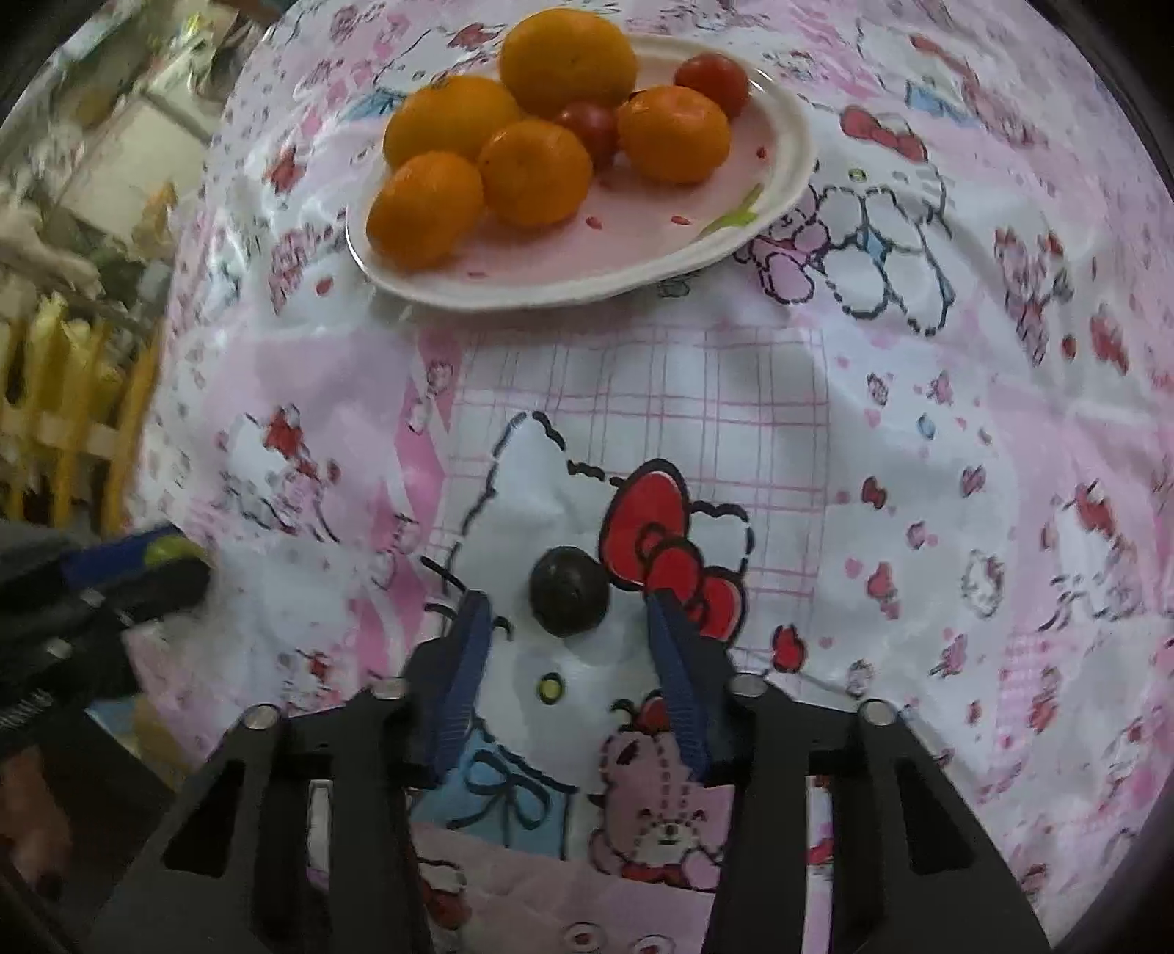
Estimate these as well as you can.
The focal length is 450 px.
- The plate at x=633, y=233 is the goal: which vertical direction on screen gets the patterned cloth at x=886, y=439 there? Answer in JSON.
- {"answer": "up"}
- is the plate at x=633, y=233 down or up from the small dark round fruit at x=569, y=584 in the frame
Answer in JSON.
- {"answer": "up"}
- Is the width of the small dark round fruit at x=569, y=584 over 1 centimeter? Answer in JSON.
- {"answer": true}
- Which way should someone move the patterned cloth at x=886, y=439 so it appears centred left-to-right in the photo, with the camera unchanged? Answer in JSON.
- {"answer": "left"}
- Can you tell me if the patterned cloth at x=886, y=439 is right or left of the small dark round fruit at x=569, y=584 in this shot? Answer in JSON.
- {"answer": "right"}
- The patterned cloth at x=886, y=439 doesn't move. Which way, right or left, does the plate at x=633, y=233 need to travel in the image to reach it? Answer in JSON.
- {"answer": "right"}
